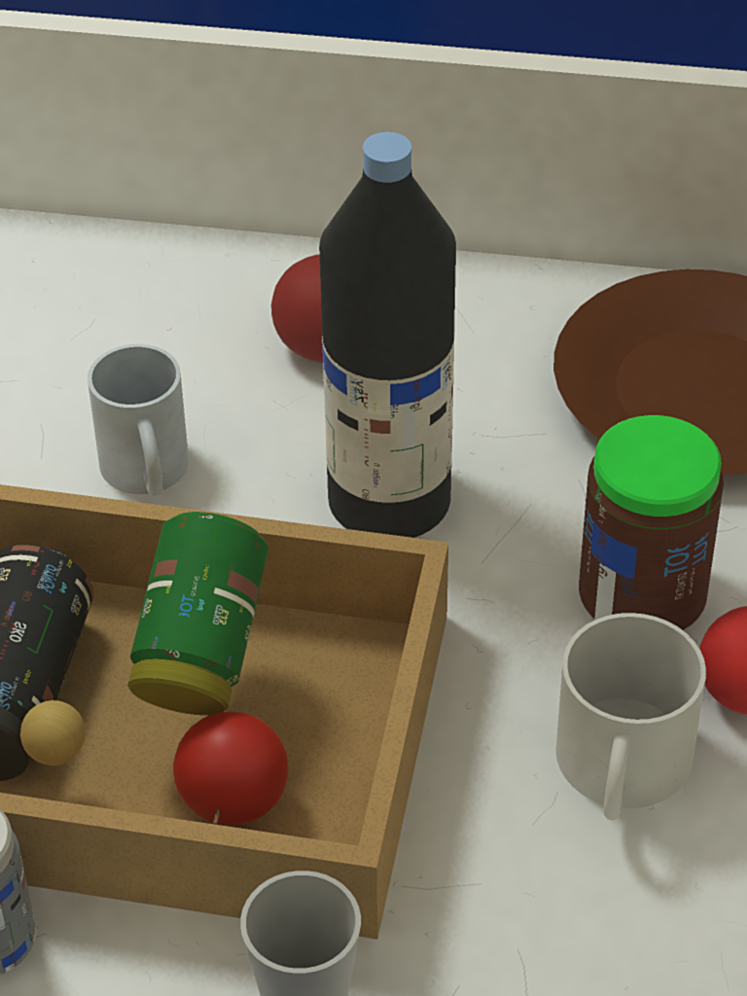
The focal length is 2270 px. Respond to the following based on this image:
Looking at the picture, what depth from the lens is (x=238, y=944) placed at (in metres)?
1.368

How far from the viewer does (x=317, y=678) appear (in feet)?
4.942

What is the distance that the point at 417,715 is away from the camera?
4.713 ft

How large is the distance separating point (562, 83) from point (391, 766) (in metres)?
0.580

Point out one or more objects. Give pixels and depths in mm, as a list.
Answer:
- mug (633, 687): 1481 mm
- ball (53, 732): 1386 mm

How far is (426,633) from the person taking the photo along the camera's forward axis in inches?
56.62

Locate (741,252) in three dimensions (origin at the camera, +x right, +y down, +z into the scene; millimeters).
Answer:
(287, -191, 1771)

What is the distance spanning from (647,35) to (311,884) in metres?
2.005

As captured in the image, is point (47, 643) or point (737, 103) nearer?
point (47, 643)

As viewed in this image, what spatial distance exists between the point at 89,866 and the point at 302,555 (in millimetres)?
261

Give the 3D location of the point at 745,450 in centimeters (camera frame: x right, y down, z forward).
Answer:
(26.9, -3.4, 164.3)

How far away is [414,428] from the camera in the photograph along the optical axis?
152.0 centimetres

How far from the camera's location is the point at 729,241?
1.765 metres

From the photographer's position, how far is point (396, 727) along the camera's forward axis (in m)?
1.387

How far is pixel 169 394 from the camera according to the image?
1577 mm

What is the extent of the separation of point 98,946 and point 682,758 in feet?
1.238

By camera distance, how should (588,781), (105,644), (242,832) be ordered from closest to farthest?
1. (242,832)
2. (588,781)
3. (105,644)

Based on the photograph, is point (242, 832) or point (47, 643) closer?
point (242, 832)
